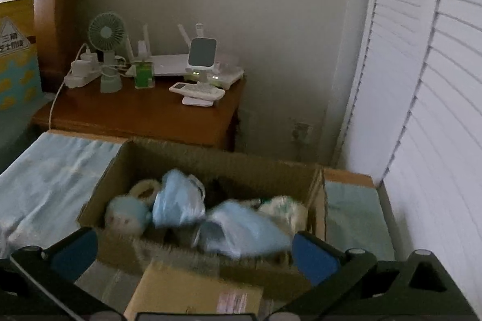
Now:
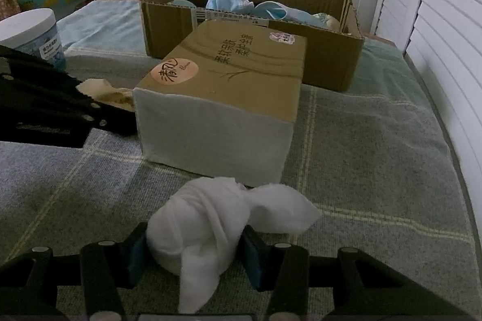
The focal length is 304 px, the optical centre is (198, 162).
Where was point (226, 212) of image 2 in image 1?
out of view
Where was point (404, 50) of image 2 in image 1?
[381, 181]
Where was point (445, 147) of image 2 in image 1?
out of view
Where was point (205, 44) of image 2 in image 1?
out of view
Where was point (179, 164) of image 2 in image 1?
out of view
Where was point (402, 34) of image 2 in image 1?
[381, 154]
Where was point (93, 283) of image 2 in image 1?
on the gripper
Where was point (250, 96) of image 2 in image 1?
out of view
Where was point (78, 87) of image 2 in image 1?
out of view
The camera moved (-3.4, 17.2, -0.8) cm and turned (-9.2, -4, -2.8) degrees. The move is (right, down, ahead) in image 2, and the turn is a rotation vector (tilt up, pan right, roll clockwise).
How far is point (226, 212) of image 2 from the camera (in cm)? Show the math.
In image 1: out of view, so can't triangulate
Estimated depth ≈ 12.7 cm
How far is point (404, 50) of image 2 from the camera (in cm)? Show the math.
In image 1: (381, 181)
Lens distortion: too large to triangulate
Estimated depth ≈ 41.4 cm
